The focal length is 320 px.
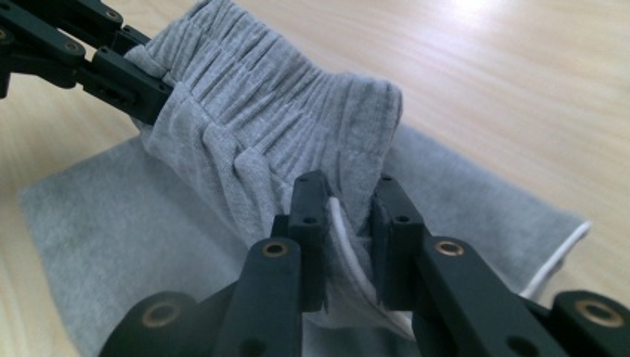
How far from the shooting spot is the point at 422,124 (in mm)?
209

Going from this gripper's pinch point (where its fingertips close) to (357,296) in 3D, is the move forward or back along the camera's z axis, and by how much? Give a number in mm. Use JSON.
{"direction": "back", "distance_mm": 23}

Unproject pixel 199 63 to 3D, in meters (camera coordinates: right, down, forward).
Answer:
(-0.055, -0.055, 0.153)

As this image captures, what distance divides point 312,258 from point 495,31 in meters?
0.281

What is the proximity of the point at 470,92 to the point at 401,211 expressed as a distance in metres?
0.181

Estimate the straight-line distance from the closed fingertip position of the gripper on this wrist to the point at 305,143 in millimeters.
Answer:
25

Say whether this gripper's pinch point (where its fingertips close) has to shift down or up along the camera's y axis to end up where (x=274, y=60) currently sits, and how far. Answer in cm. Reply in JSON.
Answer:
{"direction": "up", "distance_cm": 5.8}

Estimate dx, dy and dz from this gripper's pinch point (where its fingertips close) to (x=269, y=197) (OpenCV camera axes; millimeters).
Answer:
(-24, 0, 1)

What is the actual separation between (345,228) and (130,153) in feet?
0.599

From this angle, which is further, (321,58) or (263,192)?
(321,58)

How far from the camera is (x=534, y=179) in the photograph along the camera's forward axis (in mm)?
177

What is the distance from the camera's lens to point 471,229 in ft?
0.503

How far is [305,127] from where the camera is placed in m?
0.125

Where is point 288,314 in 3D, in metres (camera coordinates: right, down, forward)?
(-0.004, 0.022, 0.052)

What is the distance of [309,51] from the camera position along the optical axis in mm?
271

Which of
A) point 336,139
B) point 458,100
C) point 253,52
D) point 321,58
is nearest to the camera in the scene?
point 336,139

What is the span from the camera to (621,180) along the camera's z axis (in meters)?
0.172

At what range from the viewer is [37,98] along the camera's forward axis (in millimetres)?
265

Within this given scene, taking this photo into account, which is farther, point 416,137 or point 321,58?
point 321,58

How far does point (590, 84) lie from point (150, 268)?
300mm

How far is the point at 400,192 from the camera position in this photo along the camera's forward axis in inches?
3.65

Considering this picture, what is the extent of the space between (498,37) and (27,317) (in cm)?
35.6

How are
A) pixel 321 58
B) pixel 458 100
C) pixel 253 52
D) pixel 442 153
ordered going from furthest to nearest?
pixel 321 58 → pixel 458 100 → pixel 442 153 → pixel 253 52

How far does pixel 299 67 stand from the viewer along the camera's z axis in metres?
0.138

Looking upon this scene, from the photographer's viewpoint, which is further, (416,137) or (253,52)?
(416,137)

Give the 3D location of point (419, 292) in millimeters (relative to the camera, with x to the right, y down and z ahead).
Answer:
(25, 27, 76)

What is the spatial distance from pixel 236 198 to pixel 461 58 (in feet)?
0.707
